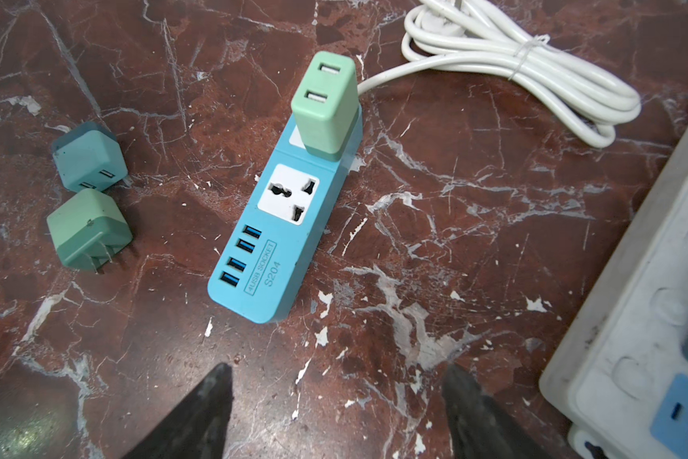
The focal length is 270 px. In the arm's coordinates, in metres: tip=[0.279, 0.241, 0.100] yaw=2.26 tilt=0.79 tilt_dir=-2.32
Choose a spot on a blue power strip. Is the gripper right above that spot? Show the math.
Blue power strip: at (275, 247)
Spot straight below the gripper: (347, 347)
Offset right in the picture ~ -0.044 m
Offset up in the picture ~ 0.058 m
Picture right, in the arm's axes = (cos(yaw), sin(yaw)) = (cos(2.26), sin(2.26)) = (-0.636, 0.772)
Picture up, in the arm's axes = (-sin(yaw), cos(yaw)) = (-0.772, -0.636)
Move = offset right * picture right + offset up * picture up = -0.044 * (-0.636, 0.772) + 0.058 * (-0.772, -0.636) = (-0.017, -0.071) m
Target = tip + move = (0.279, 0.241) + (-0.017, -0.071) = (0.262, 0.170) m
Length of the move = sqrt((-0.017)**2 + (-0.071)**2) = 0.073 m
Lined up (within 0.02 m)? 0.073 >= 0.02, so no
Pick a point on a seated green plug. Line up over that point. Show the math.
Seated green plug: at (326, 103)
Spot straight below the gripper: (347, 347)
Offset right in the picture ~ -0.005 m
Offset up in the picture ~ 0.120 m
Picture right, in the arm's axes = (cos(yaw), sin(yaw)) = (cos(2.26), sin(2.26)) = (-0.636, 0.772)
Picture up, in the arm's axes = (-sin(yaw), cos(yaw)) = (-0.772, -0.636)
Move = offset right * picture right + offset up * picture up = -0.005 * (-0.636, 0.772) + 0.120 * (-0.772, -0.636) = (-0.089, -0.080) m
Target = tip + move = (0.279, 0.241) + (-0.089, -0.080) = (0.190, 0.161) m
Length of the move = sqrt((-0.089)**2 + (-0.080)**2) = 0.120 m
Lined up to begin with (within 0.02 m)? 0.120 >= 0.02, so no
